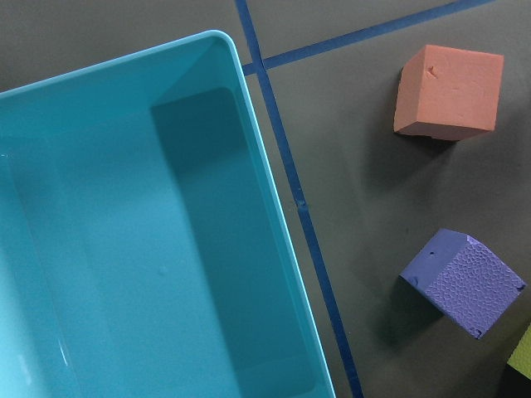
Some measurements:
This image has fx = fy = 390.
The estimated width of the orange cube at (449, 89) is 8 centimeters.
